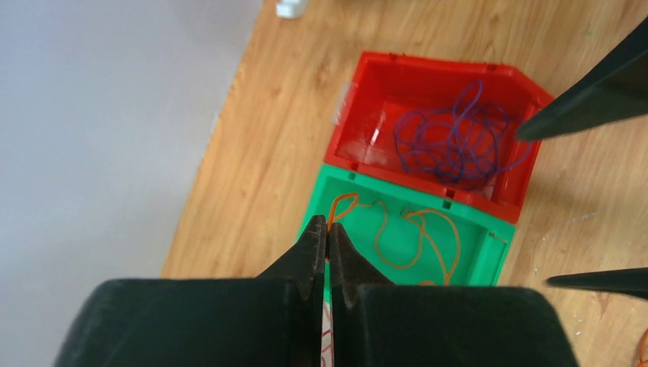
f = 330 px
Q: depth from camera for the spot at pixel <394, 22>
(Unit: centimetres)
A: 40.7 cm.
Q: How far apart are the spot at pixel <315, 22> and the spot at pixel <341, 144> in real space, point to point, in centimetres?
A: 22.7 cm.
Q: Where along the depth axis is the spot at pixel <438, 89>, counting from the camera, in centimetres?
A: 32.6 cm.
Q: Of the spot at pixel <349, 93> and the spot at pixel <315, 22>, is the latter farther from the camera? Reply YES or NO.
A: YES.
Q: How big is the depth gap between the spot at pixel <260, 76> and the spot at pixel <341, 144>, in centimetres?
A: 15.3 cm.
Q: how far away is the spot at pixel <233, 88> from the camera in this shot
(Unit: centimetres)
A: 49.8 cm.
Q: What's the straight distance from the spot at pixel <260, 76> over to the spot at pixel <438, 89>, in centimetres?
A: 26.7 cm.
